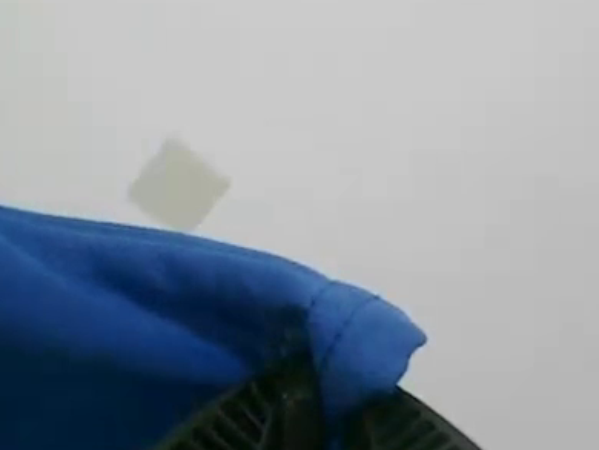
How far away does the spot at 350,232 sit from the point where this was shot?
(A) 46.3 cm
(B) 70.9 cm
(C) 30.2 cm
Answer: C
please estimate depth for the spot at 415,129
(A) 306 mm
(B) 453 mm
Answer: A
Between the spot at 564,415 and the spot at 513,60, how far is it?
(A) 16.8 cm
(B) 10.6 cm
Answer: A
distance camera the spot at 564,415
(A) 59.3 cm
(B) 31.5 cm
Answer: B
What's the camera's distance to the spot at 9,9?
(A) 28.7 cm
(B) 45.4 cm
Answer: A
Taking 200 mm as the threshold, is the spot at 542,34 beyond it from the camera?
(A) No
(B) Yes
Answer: B
